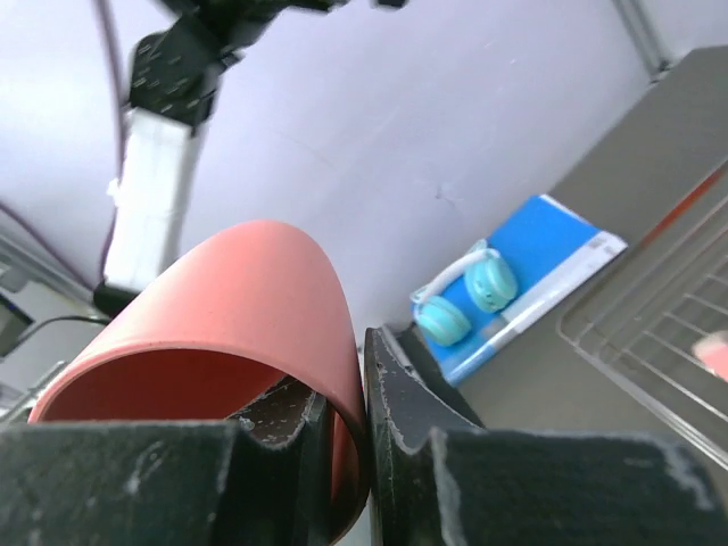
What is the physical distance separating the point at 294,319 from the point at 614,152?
2.656ft

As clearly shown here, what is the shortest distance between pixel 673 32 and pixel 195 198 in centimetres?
88.5

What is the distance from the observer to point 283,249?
149 millimetres

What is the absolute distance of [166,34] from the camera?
0.327 m

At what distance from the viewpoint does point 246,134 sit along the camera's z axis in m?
0.726

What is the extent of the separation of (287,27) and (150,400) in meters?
0.698

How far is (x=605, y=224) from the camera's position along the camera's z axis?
26.02 inches

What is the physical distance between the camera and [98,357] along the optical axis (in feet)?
0.281

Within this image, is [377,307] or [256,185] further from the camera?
[377,307]

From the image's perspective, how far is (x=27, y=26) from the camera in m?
0.602

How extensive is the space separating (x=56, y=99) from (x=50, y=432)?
2.581ft

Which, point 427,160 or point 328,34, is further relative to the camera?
point 427,160

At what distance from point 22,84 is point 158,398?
2.361 ft

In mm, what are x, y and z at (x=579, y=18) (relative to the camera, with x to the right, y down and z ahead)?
(384, -459, 784)

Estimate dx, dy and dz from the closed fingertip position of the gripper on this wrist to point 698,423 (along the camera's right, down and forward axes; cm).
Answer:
(32.3, 12.0, 27.1)

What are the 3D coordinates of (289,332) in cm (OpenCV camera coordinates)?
(-1.6, 1.2, 9.8)

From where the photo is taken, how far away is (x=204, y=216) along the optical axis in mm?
759

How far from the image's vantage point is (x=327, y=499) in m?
0.106

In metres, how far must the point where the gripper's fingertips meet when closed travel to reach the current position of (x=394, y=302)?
0.766

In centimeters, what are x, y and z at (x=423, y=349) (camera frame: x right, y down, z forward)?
(10.4, 12.7, 78.0)

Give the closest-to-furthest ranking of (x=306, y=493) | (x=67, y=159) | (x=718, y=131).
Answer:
(x=306, y=493) → (x=718, y=131) → (x=67, y=159)

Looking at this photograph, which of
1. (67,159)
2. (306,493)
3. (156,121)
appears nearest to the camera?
(306,493)

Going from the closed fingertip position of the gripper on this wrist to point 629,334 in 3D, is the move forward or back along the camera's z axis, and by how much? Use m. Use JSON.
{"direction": "forward", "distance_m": 0.377}

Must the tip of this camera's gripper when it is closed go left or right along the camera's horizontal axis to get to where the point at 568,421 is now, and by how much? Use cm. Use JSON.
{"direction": "right", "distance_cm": 24.1}

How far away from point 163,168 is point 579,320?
52.6 cm

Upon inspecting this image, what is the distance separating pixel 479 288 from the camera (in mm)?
653

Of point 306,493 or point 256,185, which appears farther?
point 256,185
